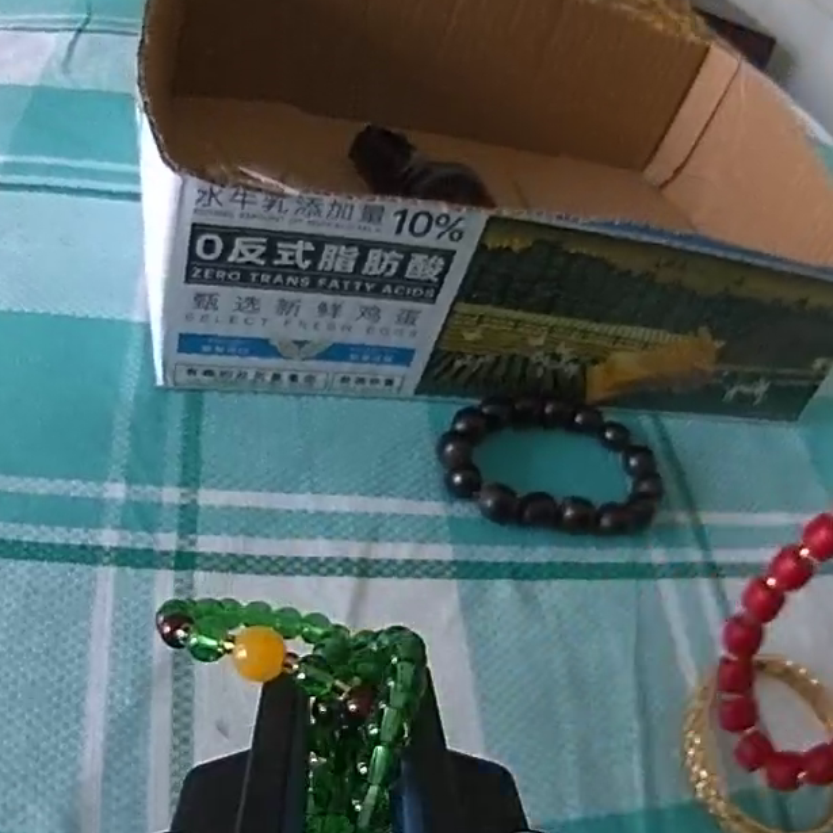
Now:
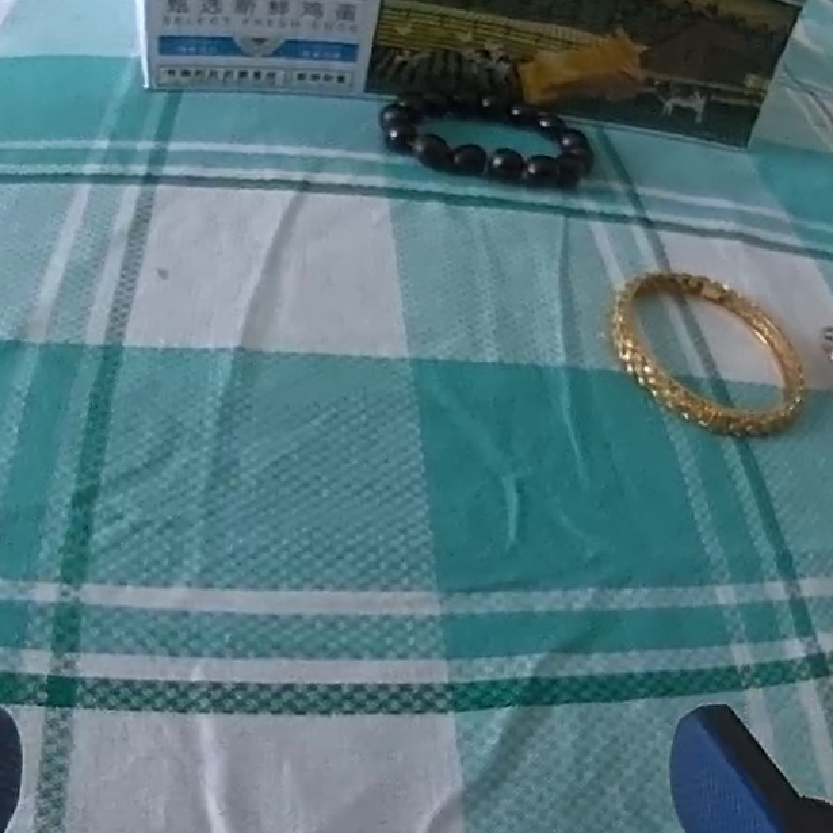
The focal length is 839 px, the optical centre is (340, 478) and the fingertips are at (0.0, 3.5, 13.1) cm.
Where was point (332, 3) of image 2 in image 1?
[393, 307]
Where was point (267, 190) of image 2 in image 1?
[323, 577]
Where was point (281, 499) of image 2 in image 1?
out of view
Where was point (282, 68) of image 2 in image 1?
[323, 371]
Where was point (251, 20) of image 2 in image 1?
[293, 322]
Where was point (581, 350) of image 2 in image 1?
[656, 781]
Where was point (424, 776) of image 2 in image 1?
out of view
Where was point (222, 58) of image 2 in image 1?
[255, 360]
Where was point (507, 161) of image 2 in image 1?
[578, 513]
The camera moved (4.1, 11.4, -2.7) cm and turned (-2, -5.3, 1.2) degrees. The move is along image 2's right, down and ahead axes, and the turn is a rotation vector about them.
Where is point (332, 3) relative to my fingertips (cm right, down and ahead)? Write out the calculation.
In image 1: (393, 307)
Lens distortion: too large to triangulate
Estimated depth ≈ 27.3 cm
Right of the camera ≈ -0.3 cm
Down from the camera ≈ -17.5 cm
From the fingertips = (right, down, depth) - fingertips = (-0.3, -17.5, 27.3) - (0.0, 3.5, 13.1) = (-0.3, -21.0, 14.2) cm
Between the fingers? no
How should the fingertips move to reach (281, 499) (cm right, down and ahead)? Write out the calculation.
In image 1: out of view, so can't triangulate
Estimated depth ≈ 19.0 cm
Right of the camera = (x - centre x) * depth / focal length = (281 - 340) * 19.0 / 839 = -1.3 cm
Down from the camera = (y - centre y) * depth / focal length = (499 - 478) * 19.0 / 839 = 0.5 cm
From the fingertips = (right, down, depth) - fingertips = (-1.3, 0.5, 19.0) - (0.0, 3.5, 13.1) = (-1.3, -3.0, 5.9) cm
Between the fingers? no
